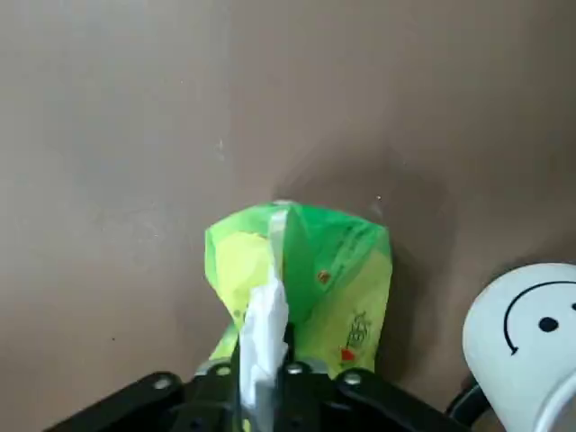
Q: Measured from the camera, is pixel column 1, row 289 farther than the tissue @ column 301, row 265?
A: Yes
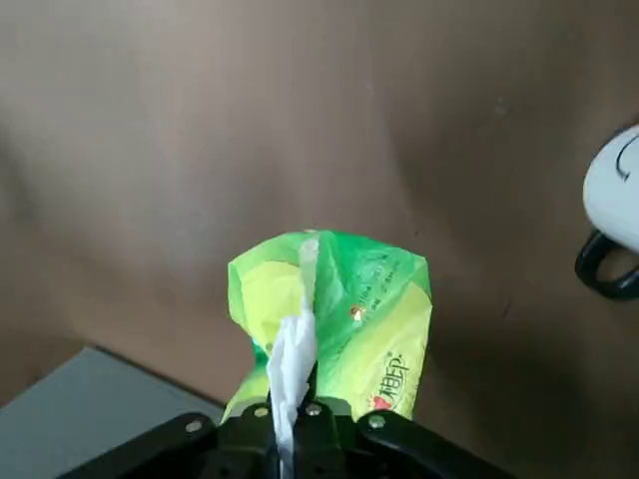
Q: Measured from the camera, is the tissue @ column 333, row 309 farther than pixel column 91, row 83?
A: No
